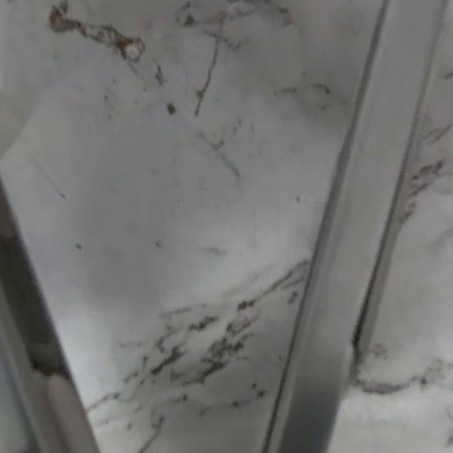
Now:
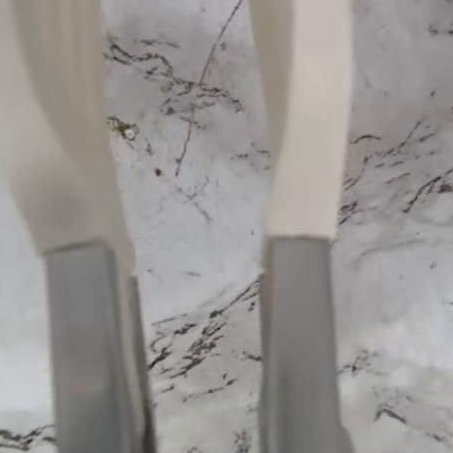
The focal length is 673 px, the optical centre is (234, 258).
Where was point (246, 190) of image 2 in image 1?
[292, 137]
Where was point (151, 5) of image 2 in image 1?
out of view
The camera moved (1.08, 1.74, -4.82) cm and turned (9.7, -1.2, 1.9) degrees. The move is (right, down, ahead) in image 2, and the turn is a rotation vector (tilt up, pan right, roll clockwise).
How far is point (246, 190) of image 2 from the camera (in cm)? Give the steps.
Match in image 1: (292, 137)
Lens distortion: small, but non-square pixels can throw off triangulation
Estimated depth ≈ 18.1 cm
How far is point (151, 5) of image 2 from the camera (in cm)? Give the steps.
Match in image 1: out of view, so can't triangulate
Estimated depth ≈ 18.5 cm
